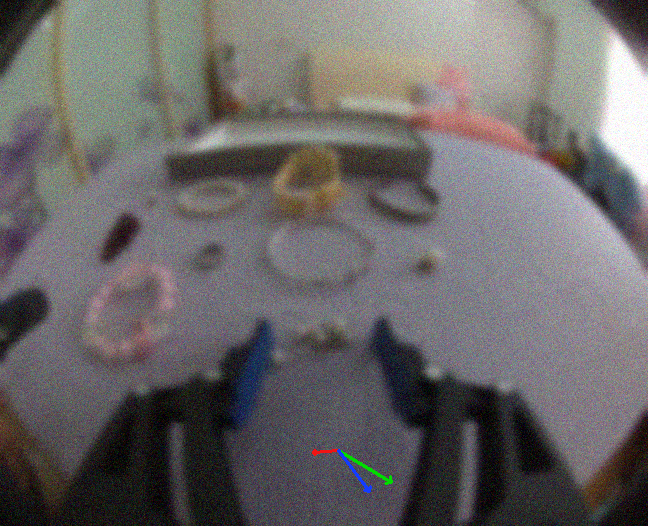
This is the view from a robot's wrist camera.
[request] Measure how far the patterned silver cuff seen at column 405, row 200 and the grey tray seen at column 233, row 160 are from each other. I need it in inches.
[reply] 7.6 inches
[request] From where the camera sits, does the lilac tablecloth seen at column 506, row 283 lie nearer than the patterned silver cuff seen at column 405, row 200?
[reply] yes
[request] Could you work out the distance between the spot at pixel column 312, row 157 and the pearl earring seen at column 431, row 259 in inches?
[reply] 5.7 inches
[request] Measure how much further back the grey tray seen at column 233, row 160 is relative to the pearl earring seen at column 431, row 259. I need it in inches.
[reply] 4.0 inches
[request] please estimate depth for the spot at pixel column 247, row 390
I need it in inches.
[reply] 3.0 inches
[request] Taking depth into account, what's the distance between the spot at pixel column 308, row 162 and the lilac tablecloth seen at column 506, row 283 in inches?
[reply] 8.0 inches
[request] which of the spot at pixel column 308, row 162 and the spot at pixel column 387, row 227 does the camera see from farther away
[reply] the spot at pixel column 308, row 162
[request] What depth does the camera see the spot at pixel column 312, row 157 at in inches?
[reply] 8.8 inches
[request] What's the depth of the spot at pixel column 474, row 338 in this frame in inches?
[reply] 4.7 inches
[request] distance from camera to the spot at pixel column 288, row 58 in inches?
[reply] 63.5 inches
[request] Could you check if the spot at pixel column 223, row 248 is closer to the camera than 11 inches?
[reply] yes
